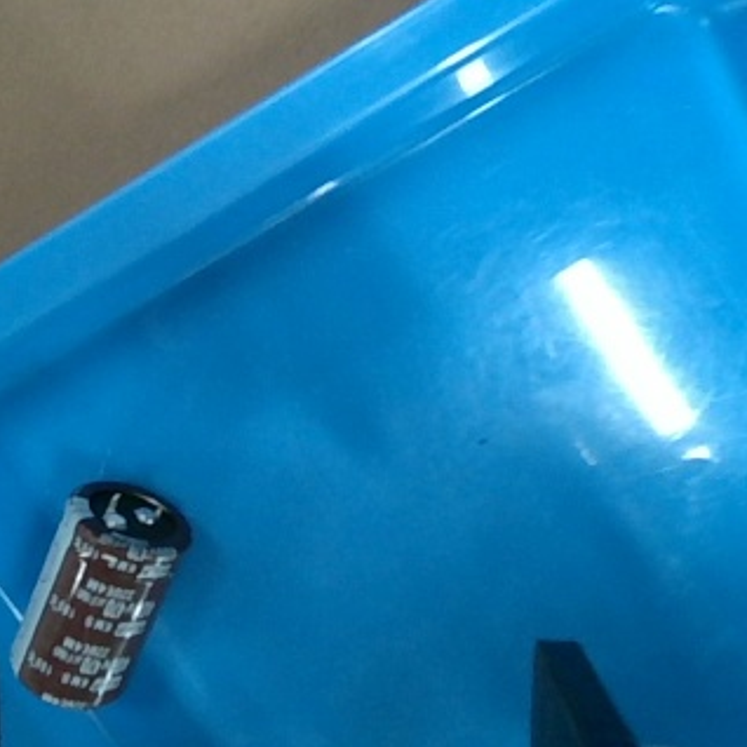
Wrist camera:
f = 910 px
In a per-half count of items, which half's total, left or right, does the capacitor add to?
A: left
B: right
-> A
Would the tray located at (593, 313) be left of centre in a horizontally flipped copy of this image?
A: no
B: yes
-> B
